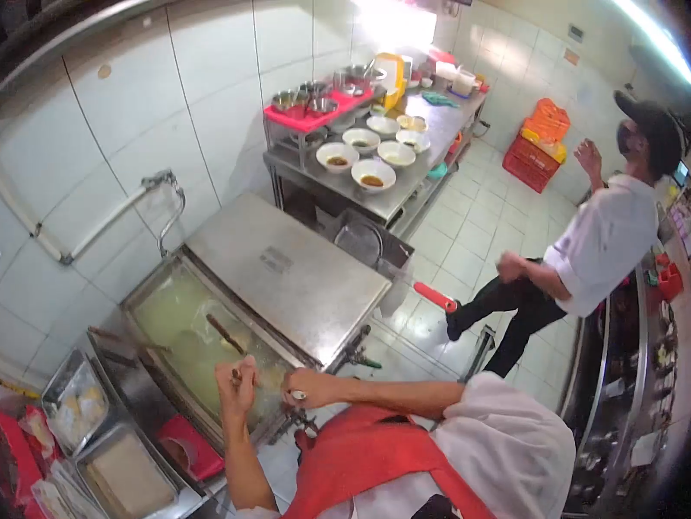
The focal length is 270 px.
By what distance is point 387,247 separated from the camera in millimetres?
879

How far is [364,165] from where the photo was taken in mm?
934

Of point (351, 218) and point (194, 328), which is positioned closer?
point (194, 328)

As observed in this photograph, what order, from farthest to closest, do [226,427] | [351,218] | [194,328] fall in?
[351,218] → [194,328] → [226,427]

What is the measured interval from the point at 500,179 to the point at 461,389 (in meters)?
2.653

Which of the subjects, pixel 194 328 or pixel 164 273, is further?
pixel 164 273

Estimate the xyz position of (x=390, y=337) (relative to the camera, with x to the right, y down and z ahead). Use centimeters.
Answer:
(27.4, 47.1, 154.1)

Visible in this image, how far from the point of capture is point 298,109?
2.885 feet

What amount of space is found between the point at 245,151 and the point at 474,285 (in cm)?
165.0

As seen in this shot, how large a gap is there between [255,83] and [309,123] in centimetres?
26.6

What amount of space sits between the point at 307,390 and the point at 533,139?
2936 millimetres

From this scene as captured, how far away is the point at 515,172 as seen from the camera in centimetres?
245.0

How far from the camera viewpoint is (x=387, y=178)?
942 mm

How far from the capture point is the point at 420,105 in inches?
53.49

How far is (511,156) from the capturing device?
2.413 metres

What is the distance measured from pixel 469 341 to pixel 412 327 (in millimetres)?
401

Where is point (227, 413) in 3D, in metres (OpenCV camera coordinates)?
(-0.189, 0.256, 0.352)

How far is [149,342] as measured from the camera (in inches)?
24.53

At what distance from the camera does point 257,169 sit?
1048mm

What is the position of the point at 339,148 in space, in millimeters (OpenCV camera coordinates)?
(-18, -443, 1003)

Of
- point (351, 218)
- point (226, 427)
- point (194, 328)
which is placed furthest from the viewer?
point (351, 218)

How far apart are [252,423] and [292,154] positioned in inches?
37.54
